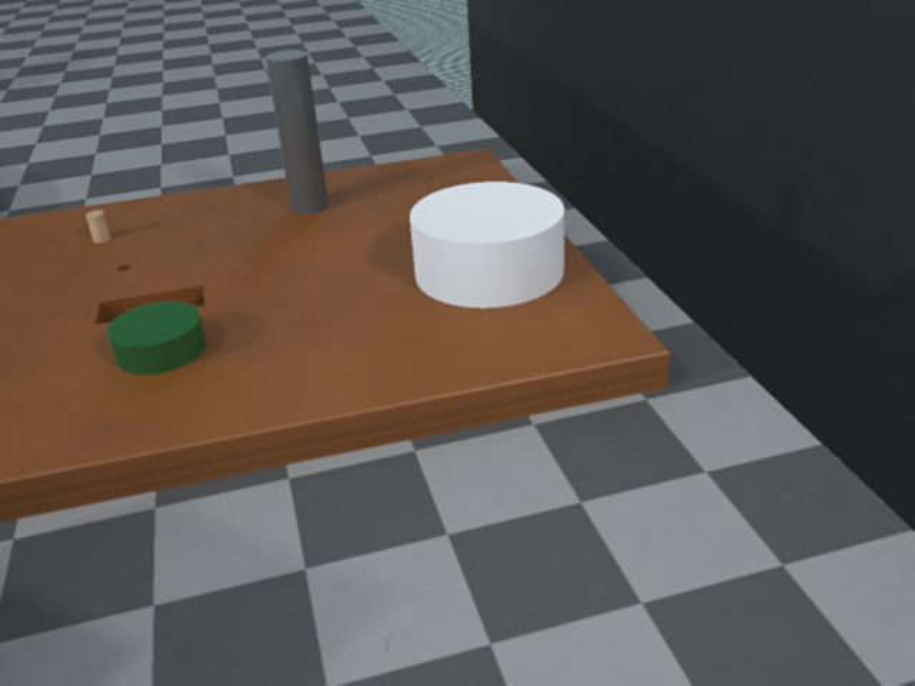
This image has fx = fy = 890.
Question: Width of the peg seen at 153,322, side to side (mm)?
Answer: 26

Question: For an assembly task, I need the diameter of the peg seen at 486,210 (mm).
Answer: 48

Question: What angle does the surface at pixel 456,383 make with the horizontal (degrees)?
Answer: 0

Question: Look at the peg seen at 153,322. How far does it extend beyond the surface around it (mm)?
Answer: 9

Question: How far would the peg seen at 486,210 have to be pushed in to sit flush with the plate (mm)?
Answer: 21

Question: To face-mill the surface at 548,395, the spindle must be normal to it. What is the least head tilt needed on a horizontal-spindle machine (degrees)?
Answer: 0

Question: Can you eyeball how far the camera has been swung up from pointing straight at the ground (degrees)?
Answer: 59

